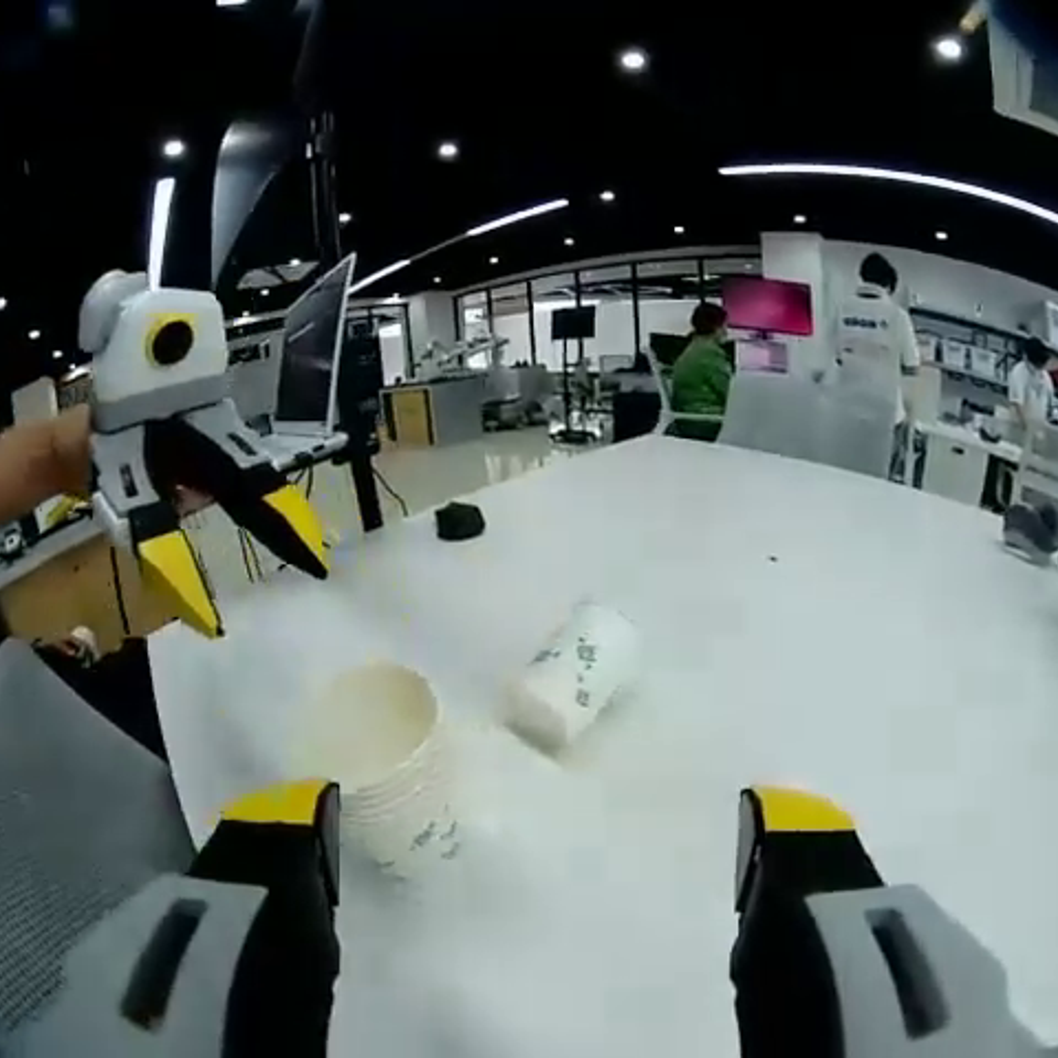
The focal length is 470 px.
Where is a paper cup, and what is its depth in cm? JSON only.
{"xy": [569, 682], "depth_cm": 27.2}
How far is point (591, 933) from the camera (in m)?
0.172
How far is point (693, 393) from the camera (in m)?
1.913
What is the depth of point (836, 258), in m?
3.090
